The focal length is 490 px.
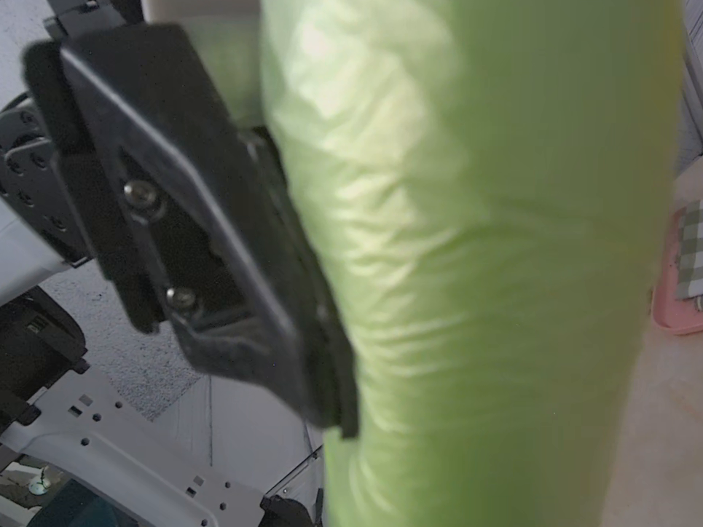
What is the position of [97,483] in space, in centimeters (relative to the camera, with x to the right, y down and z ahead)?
(-18.3, 15.5, 40.2)

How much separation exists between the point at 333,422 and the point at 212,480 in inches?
17.14

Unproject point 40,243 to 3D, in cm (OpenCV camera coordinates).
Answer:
(-15.4, -0.8, 29.4)

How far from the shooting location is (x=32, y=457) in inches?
15.26

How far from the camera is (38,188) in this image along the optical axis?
0.830 ft

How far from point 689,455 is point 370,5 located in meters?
0.431

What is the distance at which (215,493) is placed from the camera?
0.437m

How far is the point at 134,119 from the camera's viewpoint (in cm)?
7.8

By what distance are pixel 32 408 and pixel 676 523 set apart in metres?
0.463

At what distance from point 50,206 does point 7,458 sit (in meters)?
0.227

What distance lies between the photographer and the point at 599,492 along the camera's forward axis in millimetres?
54

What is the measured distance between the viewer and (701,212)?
20.05 inches

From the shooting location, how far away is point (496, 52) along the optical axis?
40 mm

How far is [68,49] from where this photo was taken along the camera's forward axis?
8.8 centimetres

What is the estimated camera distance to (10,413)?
37.2 cm

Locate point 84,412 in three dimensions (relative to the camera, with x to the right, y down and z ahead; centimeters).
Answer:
(-18.7, 10.3, 39.8)
